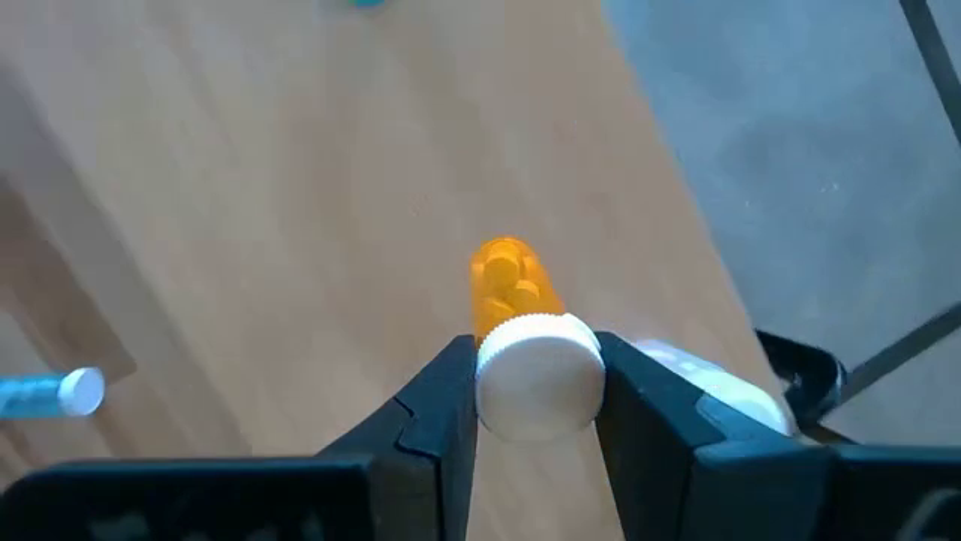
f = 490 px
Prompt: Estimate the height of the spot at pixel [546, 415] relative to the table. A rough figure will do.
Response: 10 cm.

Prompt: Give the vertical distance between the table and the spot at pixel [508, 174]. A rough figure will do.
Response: 0 cm.

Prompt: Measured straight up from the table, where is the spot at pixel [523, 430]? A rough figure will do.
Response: 9 cm.

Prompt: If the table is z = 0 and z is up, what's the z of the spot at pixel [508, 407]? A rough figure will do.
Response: 10 cm.

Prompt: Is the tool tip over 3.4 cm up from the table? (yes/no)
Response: Yes.

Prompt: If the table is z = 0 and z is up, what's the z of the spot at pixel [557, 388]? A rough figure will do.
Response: 10 cm.

